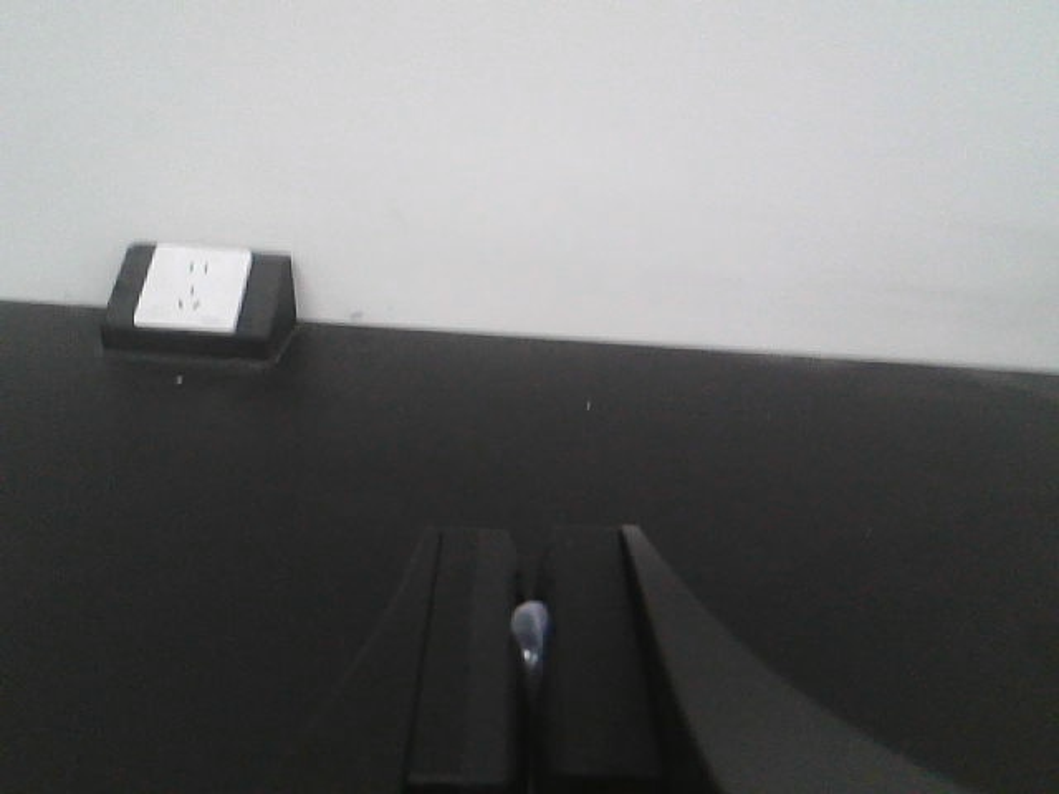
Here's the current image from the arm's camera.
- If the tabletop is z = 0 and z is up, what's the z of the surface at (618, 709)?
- It's 0.271 meters up.
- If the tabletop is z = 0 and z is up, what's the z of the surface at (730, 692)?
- It's 0.277 meters up.
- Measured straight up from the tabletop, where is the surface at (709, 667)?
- It's 0.276 meters up.
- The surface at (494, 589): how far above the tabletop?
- Its height is 0.269 meters.
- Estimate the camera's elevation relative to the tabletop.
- The camera is at 0.340 meters.
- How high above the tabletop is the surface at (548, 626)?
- Its height is 0.270 meters.
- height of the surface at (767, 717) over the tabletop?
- Its height is 0.279 meters.
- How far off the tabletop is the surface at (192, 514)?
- Its height is 0.000 meters.
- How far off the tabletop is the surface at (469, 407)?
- Its height is 0.000 meters.
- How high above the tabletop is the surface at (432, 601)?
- It's 0.269 meters up.
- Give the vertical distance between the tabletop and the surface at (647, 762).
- It's 0.272 meters up.
